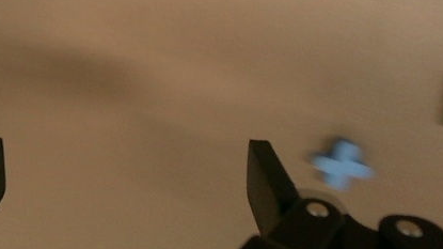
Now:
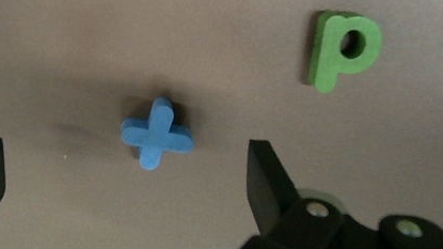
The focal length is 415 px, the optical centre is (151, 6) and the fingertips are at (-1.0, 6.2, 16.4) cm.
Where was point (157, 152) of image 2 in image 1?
[346, 177]
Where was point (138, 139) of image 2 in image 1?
[327, 167]
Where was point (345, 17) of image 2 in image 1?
out of view
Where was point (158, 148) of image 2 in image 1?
[346, 174]
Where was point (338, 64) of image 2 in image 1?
out of view
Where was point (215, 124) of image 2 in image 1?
[380, 156]
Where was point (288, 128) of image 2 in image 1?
[434, 160]
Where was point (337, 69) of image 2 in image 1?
out of view
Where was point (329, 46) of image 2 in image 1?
out of view
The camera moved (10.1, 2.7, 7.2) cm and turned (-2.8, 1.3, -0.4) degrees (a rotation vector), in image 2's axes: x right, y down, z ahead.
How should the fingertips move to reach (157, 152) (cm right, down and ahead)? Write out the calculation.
In image 1: (346, 177)
Lens distortion: small
Corrected for the turn = (346, 177) rotated by (2.8, -1.3, 0.4) degrees = (330, 153)
Shift in x = 330 − 157 = 173 px
Pixels from centre = 330 − 151 = 179 px
Depth = (focal length × move right − pixels from centre × move ahead) / shift = (415 × 10.1 − 179 × 7.2) / 173 = (4191.5 − 1288.8) / 173 = 2902.7 / 173 = 16.8 cm
Right of the camera = (x − centre x) × depth / focal length = (157 − 151) × 16.8 / 415 = 0.2 cm
Down from the camera = (y − centre y) × depth / focal length = (152 − 6) × 16.8 / 415 = 5.9 cm
From the fingertips = (right, down, depth) − fingertips = (0.2, 5.9, 16.8) − (-1.0, 6.2, 16.4) = (1.2, -0.3, 0.4) cm
Between the fingers? yes
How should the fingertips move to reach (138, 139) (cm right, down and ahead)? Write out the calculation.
In image 1: (327, 167)
Lens distortion: small
Corrected for the turn = (327, 167) rotated by (2.8, -1.3, 0.4) degrees = (312, 144)
Shift in x = 312 − 138 = 174 px
Pixels from centre = 312 − 151 = 161 px
Depth = (focal length × move right − pixels from centre × move ahead) / shift = (415 × 10.1 − 161 × 7.2) / 174 = (4191.5 − 1159.2) / 174 = 3032.3 / 174 = 17.4 cm
Right of the camera = (x − centre x) × depth / focal length = (138 − 151) × 17.4 / 415 = -0.5 cm
Down from the camera = (y − centre y) × depth / focal length = (139 − 6) × 17.4 / 415 = 5.6 cm
From the fingertips = (right, down, depth) − fingertips = (-0.5, 5.6, 17.4) − (-1.0, 6.2, 16.4) = (0.5, -0.6, 1.0) cm
Between the fingers? maybe
